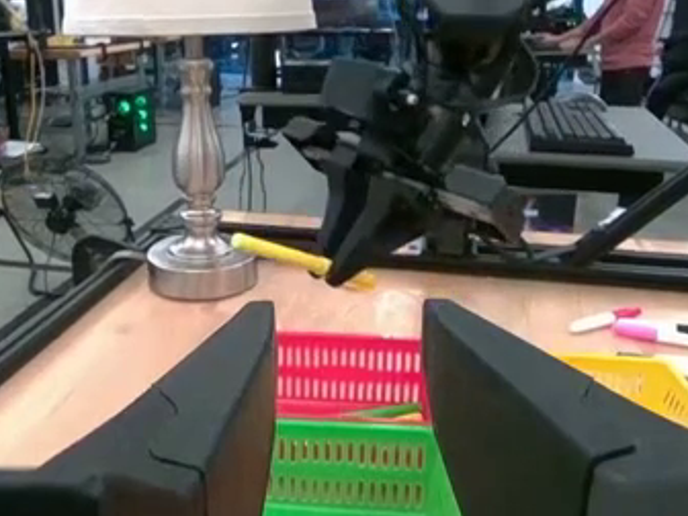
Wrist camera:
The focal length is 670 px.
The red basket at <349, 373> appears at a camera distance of 53.4 centimetres.
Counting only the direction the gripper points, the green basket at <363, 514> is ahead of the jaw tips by 22.3 centimetres.
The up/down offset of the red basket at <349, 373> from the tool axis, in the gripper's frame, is 25.3 centimetres down.
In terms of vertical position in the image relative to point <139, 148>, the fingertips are further down.
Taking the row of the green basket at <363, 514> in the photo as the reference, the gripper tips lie above it.
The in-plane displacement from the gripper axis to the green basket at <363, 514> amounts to 4.1 centimetres right and 26.3 centimetres down.
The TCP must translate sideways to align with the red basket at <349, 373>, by 4.4 centimetres right.
